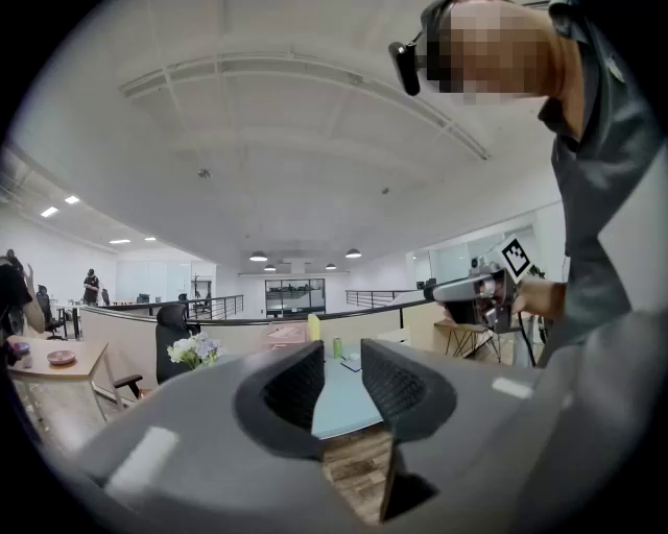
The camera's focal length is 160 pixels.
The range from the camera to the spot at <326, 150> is 2.5 m.
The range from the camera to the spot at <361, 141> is 2.4 m.
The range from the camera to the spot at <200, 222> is 3.0 m.
